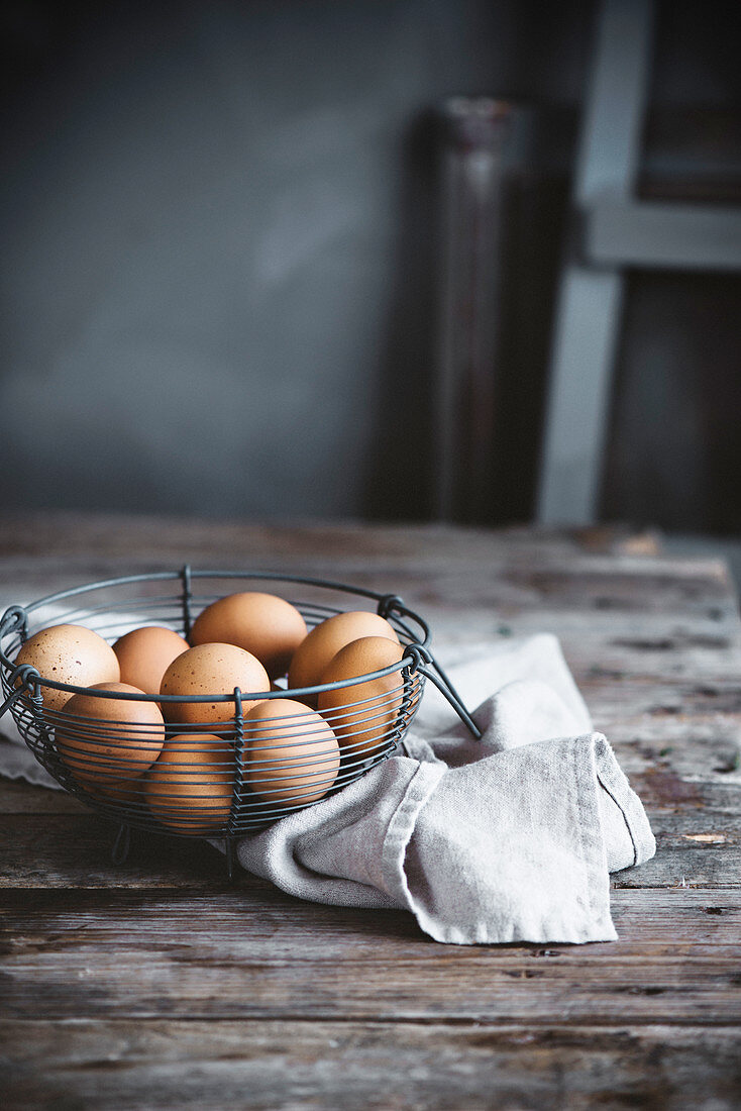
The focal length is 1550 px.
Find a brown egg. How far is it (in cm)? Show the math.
Pixel: (367, 693)
Endpoints: (351, 758), (373, 636)
Span in pixels = √((373 - 351)² + (758 - 636)²) = 124 px
True span ≈ 5.6 cm
Depth = focal length × true span / span in pixels = 1550 × 5.6 / 124 = 70.0 cm
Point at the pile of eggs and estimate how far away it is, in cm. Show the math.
Pixel: (202, 728)
Endpoints: (48, 721), (402, 691)
Span in pixels = √((402 - 48)² + (721 - 691)²) = 355 px
True span ≈ 15.9 cm
Depth = focal length × true span / span in pixels = 1550 × 15.9 / 355 = 69.4 cm
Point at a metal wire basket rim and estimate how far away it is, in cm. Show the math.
Pixel: (223, 698)
Endpoints: (10, 668), (400, 688)
Span in pixels = √((400 - 10)² + (688 - 668)²) = 391 px
True span ≈ 16.5 cm
Depth = focal length × true span / span in pixels = 1550 × 16.5 / 391 = 65.4 cm
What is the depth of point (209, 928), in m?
0.667
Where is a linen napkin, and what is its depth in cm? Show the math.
Pixel: (477, 814)
Endpoints: (246, 868), (620, 771)
Span in pixels = √((620 - 246)² + (868 - 771)²) = 386 px
True span ≈ 17.2 cm
Depth = focal length × true span / span in pixels = 1550 × 17.2 / 386 = 69.1 cm
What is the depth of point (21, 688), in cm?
67.9
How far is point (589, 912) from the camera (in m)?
0.670
